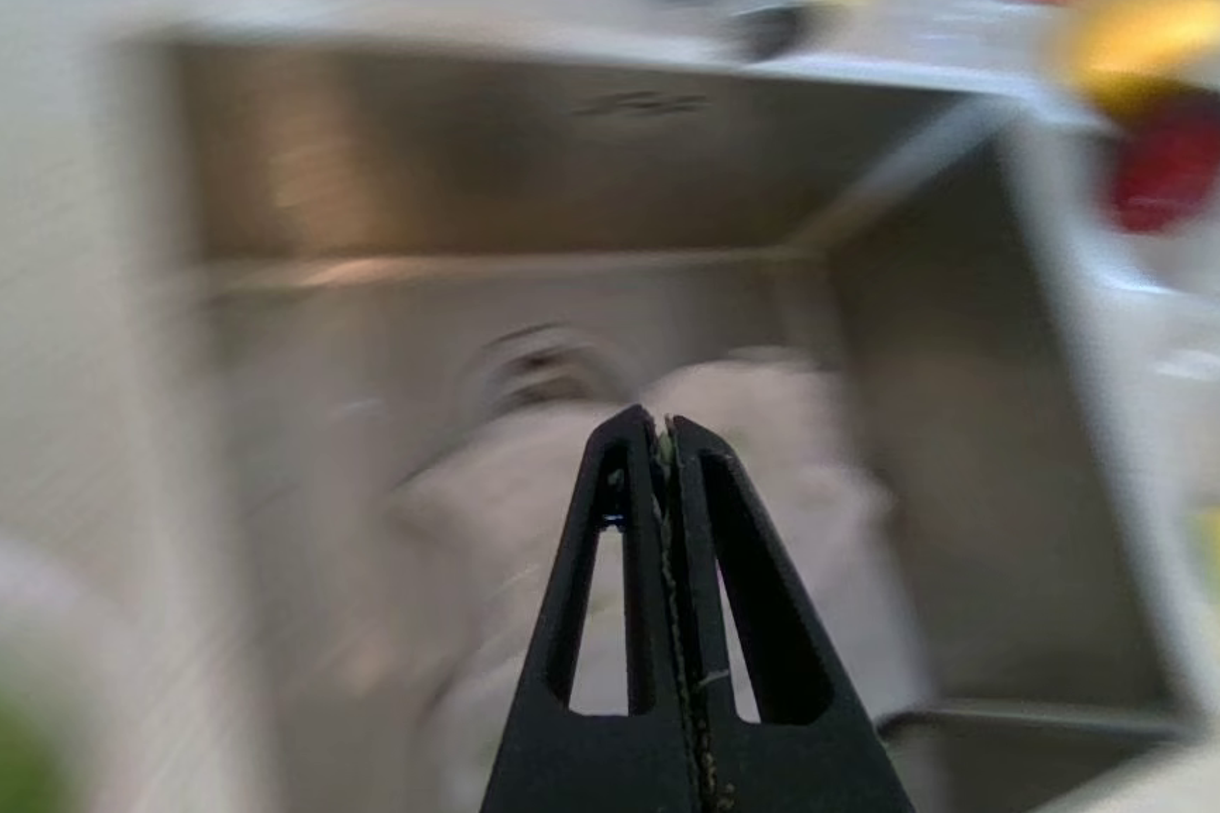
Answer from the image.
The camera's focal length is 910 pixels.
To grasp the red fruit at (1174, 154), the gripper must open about 2.2 inches.
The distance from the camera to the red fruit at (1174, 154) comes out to 20.3 inches.
